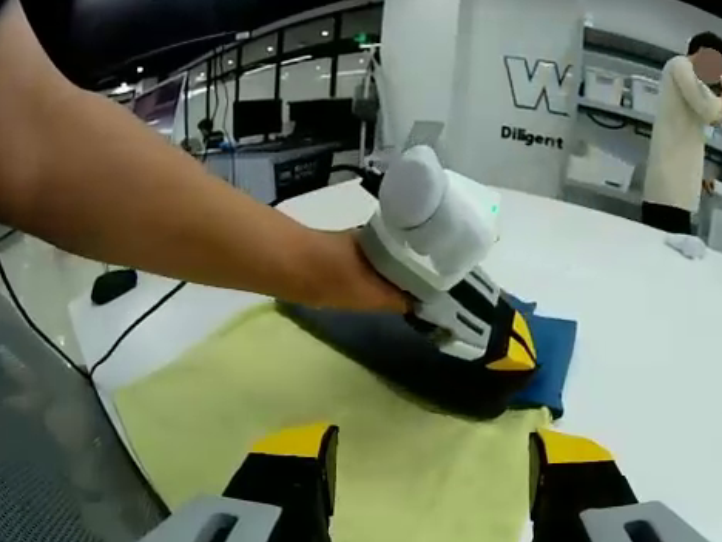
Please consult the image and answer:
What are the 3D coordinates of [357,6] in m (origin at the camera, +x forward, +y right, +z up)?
(2.902, -0.215, 3.072)

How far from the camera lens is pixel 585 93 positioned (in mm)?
1462

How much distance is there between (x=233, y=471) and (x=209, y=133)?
15.419 feet

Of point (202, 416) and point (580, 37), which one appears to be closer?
point (202, 416)

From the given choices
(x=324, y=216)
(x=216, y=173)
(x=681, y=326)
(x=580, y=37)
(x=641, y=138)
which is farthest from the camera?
(x=216, y=173)

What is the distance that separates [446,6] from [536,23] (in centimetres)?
74.5

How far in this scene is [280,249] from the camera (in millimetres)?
196

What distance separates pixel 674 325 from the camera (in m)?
0.314

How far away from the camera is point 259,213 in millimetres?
193

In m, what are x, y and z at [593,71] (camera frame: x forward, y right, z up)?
(1.370, 1.369, 1.293)

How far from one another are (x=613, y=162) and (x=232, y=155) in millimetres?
2808

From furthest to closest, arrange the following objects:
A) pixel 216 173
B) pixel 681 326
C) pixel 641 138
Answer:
pixel 216 173, pixel 641 138, pixel 681 326

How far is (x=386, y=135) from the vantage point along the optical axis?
260.5cm

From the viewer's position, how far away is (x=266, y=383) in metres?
0.286

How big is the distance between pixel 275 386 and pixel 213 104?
6.072 meters

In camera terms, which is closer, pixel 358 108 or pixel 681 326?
pixel 681 326

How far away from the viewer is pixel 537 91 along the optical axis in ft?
6.718

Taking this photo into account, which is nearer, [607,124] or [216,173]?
[607,124]

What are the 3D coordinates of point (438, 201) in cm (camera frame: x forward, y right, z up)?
(15.3, 3.7, 3.4)

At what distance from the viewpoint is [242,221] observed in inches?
7.21

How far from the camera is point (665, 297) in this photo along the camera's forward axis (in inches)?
15.06

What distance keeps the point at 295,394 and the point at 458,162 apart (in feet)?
9.124

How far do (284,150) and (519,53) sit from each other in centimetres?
201.6
